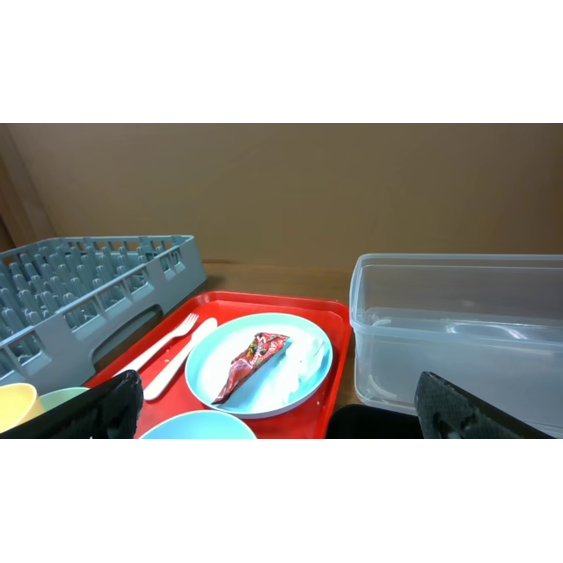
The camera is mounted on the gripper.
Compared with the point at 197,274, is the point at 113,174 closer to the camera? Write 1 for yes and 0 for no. 0
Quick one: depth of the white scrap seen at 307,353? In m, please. 0.375 metres
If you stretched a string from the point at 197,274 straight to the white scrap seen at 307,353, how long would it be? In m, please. 0.336 metres
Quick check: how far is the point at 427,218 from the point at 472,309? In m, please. 0.210 metres
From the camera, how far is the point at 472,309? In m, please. 0.389 metres
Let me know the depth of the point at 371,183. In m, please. 0.535 metres
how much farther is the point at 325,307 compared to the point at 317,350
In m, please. 0.097 metres
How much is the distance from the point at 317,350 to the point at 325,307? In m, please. 0.110 metres
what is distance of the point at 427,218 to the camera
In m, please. 0.529 metres
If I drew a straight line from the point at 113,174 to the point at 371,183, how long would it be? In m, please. 0.629 metres
